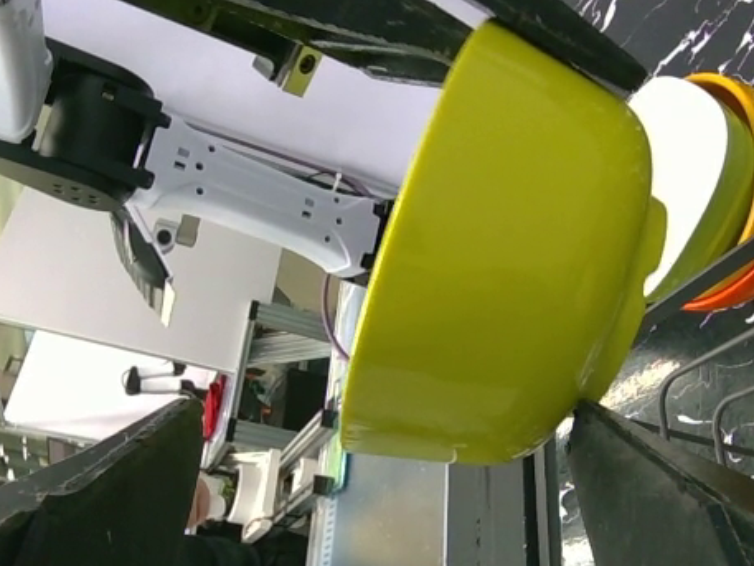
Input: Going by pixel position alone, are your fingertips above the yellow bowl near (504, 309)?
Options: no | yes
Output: no
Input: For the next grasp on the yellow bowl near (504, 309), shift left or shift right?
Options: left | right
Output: right
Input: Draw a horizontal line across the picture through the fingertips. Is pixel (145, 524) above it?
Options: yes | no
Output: no
